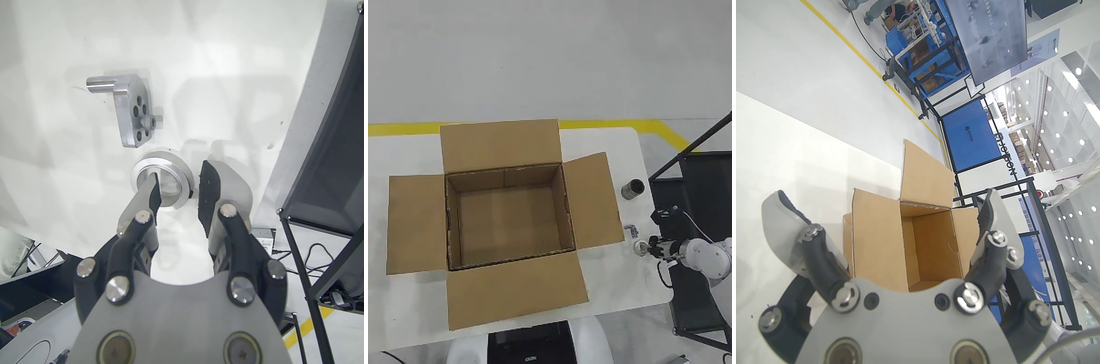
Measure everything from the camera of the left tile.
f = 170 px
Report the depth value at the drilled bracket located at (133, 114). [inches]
Roughly 3.9 in from the viewpoint.

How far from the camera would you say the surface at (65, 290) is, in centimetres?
It's about 58.1 cm away.

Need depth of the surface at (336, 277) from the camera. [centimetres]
About 34.8 cm from the camera.

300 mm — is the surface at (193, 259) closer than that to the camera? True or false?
True

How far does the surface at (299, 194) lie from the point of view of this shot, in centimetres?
I'd estimate 67.3 cm.

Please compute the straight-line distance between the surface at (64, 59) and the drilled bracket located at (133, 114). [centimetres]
About 7.2 cm.

